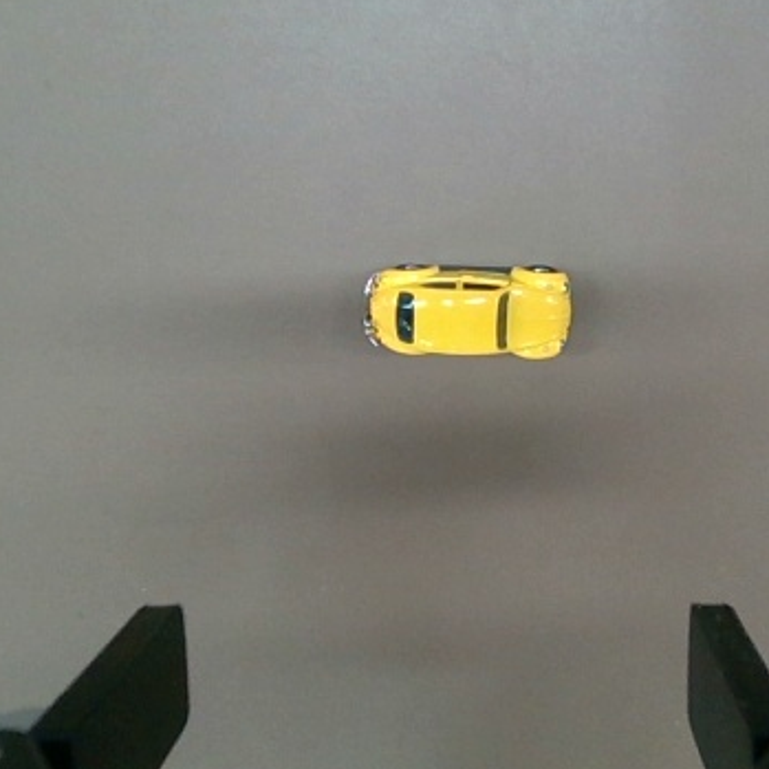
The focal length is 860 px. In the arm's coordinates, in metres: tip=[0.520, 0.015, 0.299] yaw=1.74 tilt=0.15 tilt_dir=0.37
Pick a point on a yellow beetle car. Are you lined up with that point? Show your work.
Yellow beetle car: pixel (466, 311)
Where the gripper would land: (456, 296)
Offset right in the picture ≈ 0.005 m
Offset up in the picture ≈ -0.008 m
Picture right, in the arm's axes = (cos(yaw), sin(yaw)) = (cos(1.74), sin(1.74)) = (-0.168, 0.986)
Picture up, in the arm's axes = (-sin(yaw), cos(yaw)) = (-0.986, -0.168)
Move = offset right × picture right + offset up × picture up = 0.005 × (-0.168, 0.986) + (-0.008) × (-0.986, -0.168) = (0.007, 0.006) m
Target = tip + move = (0.520, 0.015) + (0.007, 0.006) = (0.527, 0.021) m
Distance to move = √(0.007² + 0.006²) = 0.009 m
Lined up (within 0.02 m)? 0.009 < 0.02, so yes
